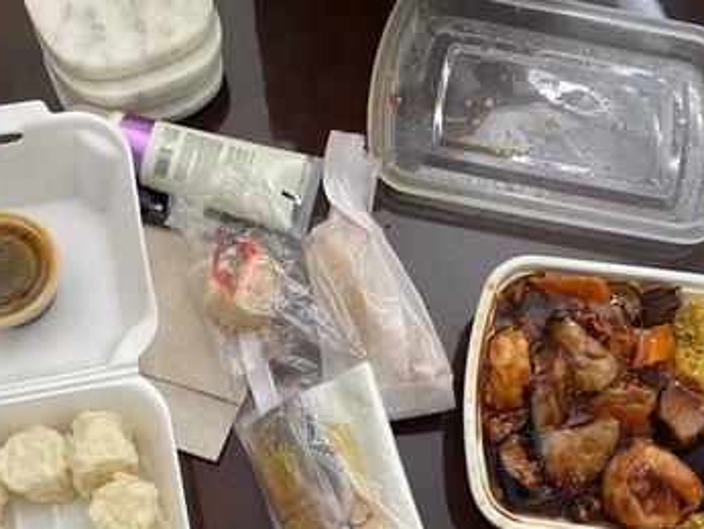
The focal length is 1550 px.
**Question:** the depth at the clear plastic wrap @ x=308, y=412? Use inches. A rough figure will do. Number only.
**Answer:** 30

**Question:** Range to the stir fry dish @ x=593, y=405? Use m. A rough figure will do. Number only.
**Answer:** 0.79

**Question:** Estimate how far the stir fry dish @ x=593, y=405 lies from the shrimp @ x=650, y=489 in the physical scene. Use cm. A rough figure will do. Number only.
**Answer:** 6

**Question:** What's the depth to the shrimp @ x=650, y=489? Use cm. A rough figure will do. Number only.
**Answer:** 76

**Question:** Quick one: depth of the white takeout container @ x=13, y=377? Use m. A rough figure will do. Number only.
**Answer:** 0.74

